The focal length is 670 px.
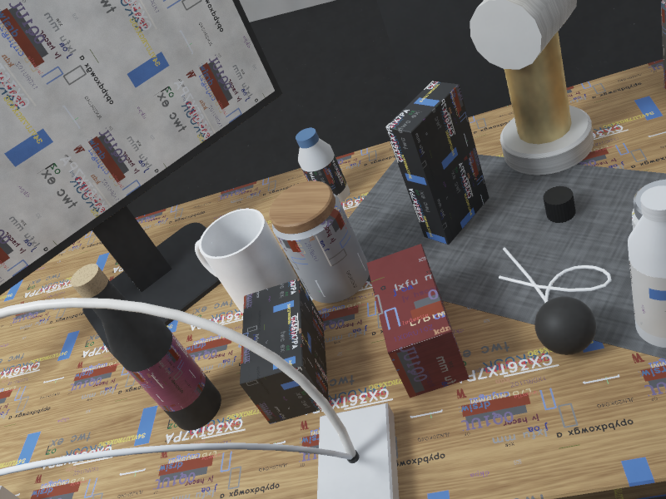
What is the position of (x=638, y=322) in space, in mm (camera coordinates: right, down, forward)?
(290, 69, 632)

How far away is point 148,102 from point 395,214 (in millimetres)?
356

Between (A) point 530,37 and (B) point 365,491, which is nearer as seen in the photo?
(B) point 365,491

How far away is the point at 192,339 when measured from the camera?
872 mm

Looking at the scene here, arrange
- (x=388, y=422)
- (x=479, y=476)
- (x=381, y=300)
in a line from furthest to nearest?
(x=381, y=300) > (x=388, y=422) > (x=479, y=476)

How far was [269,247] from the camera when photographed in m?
0.813

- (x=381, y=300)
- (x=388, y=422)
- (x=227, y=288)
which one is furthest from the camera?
(x=227, y=288)

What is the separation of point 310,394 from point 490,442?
17.7cm

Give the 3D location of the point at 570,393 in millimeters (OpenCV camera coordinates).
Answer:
(224, 136, 628)

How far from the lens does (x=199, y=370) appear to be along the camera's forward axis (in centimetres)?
74.7

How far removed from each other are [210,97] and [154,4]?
139 mm

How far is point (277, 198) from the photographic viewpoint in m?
0.791

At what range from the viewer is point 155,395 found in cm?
71.9

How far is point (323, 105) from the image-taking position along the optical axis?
280.6 cm

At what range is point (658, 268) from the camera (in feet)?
1.837

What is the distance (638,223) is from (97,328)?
2.349 feet

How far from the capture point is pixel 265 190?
3.505 feet

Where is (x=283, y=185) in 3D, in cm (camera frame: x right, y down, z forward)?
(-7.9, -10.1, 106.0)

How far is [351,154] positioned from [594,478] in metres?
0.630

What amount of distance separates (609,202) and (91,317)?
28.31 inches

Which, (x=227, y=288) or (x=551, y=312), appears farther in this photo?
(x=227, y=288)

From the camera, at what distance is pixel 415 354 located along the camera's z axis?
645 millimetres
